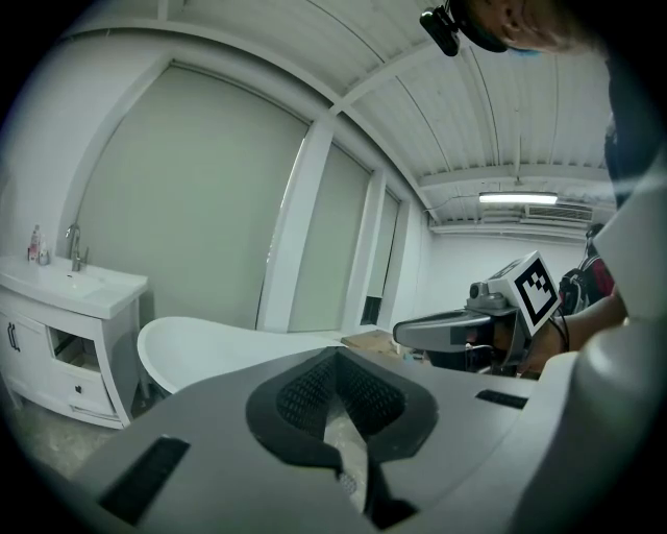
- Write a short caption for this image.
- A gripper's fisheye view of a bright room with bathroom fixtures.
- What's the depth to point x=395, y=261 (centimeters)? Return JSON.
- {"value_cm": 237}
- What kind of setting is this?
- A white indoor room with bathroom fixtures
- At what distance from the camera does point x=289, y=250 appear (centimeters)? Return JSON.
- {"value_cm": 118}
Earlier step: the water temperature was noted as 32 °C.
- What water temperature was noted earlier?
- 32 °C
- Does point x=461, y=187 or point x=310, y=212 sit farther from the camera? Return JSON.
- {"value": "point x=461, y=187"}
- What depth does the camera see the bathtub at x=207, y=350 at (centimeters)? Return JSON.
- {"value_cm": 73}
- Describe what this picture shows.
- A wide fisheye view over a grey gripper shows a white room with a vanity sink, a white tub, tall covered windows, and a person at the right near a second device with a black-and-white marker cube.
